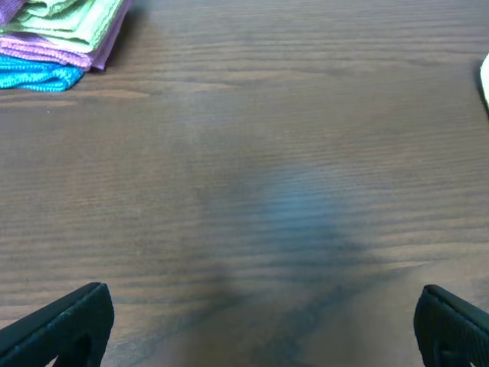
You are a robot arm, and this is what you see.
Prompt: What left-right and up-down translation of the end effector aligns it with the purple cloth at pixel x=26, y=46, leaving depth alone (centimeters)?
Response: Left: 18.4 centimeters, up: 5.6 centimeters.

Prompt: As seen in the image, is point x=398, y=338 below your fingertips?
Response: Yes.

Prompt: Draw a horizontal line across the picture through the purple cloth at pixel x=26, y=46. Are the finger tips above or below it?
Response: Below.

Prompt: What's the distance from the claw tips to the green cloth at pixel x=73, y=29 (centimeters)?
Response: 26.7 centimeters.

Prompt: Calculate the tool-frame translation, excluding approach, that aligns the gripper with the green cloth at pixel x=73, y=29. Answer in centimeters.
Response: Left: 14.6 centimeters, up: 6.9 centimeters.

